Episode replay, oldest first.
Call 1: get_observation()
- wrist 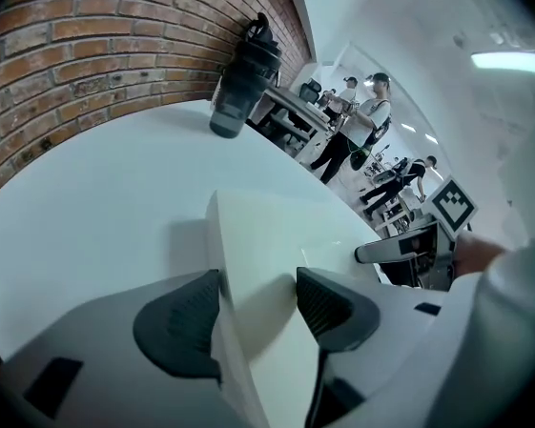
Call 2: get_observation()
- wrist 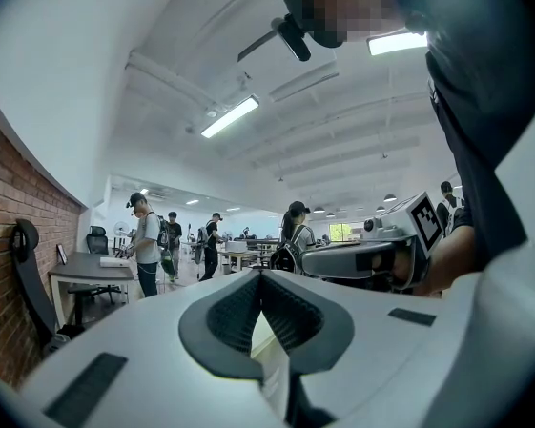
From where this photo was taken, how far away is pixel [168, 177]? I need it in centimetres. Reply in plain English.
Looks like 262.2 cm.
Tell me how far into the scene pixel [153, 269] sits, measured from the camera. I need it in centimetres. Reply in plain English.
Approximately 150.8 cm.
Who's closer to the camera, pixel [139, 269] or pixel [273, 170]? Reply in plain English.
I'd say pixel [139, 269].
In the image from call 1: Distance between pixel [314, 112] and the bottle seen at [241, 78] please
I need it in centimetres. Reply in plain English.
The distance is about 165.3 cm.
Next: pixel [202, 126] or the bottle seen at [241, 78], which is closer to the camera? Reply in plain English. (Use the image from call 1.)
Pretty sure it's the bottle seen at [241, 78].
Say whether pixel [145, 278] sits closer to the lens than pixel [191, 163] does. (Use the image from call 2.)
Yep.
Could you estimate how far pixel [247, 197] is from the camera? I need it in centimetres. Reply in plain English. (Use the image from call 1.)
Estimated at 11.6 cm.
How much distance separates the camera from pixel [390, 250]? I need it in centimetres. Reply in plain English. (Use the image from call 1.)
Close to 15.4 cm.
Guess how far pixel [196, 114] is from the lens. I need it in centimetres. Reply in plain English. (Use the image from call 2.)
I'd say 187.7 cm.
